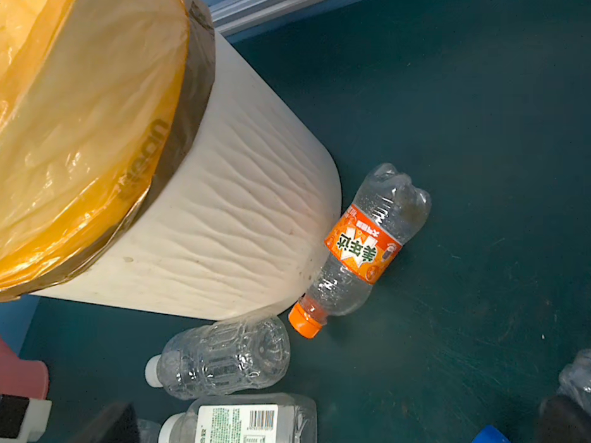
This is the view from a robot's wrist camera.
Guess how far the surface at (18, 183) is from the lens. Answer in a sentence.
The surface at (18, 183) lies at roughly 217 mm from the camera.
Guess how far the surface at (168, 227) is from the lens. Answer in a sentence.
The surface at (168, 227) lies at roughly 286 mm from the camera.
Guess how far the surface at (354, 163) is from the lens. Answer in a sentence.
The surface at (354, 163) lies at roughly 451 mm from the camera.
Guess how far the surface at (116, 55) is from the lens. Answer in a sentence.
The surface at (116, 55) lies at roughly 228 mm from the camera.
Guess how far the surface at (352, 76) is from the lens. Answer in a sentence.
The surface at (352, 76) lies at roughly 496 mm from the camera.
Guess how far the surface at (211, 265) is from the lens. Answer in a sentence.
The surface at (211, 265) lies at roughly 335 mm from the camera.
